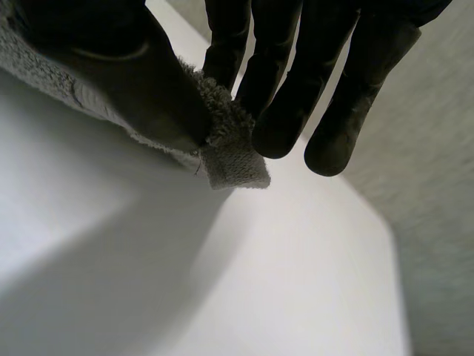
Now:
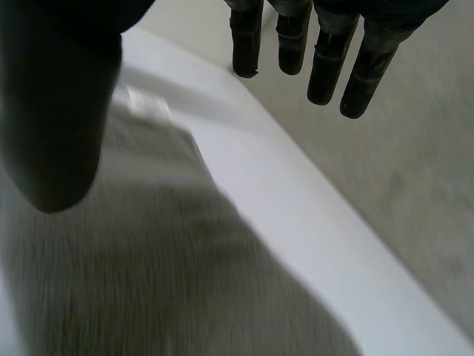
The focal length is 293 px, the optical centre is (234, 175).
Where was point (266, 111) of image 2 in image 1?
out of view
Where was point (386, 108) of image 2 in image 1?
out of view
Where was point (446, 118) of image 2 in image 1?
out of view
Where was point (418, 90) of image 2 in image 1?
out of view
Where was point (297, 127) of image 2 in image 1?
out of view
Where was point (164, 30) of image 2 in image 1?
out of view
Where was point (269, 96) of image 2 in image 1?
out of view
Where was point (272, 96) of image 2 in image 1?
out of view
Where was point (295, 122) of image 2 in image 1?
out of view
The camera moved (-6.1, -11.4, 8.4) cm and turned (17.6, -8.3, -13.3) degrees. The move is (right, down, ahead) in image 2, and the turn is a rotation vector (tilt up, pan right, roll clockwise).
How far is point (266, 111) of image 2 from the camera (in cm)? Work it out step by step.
In image 1: out of view, so can't triangulate
Depth by eye ≈ 84.0 cm
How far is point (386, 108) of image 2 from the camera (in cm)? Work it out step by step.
In image 1: out of view, so can't triangulate
Depth by eye ≈ 63.9 cm
